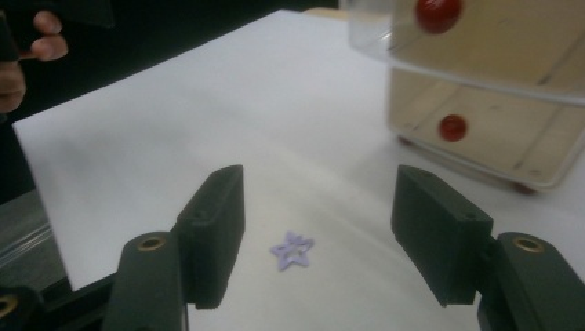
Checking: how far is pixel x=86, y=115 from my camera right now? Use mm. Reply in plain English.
Pixel x=86, y=115 lies at roughly 401 mm from the camera.
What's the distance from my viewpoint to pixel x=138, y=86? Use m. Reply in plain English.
The camera sees pixel x=138, y=86 at a depth of 0.443 m.
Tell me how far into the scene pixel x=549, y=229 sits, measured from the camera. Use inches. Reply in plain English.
The estimated depth of pixel x=549, y=229 from the camera is 7.6 in.
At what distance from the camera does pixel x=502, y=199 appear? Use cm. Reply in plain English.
Relative to the camera, pixel x=502, y=199 sits at a depth of 21.3 cm.
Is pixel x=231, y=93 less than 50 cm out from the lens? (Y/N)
Y
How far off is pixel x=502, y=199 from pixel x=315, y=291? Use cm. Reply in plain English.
The Euclidean distance from pixel x=315, y=291 to pixel x=502, y=199 measures 15.0 cm.
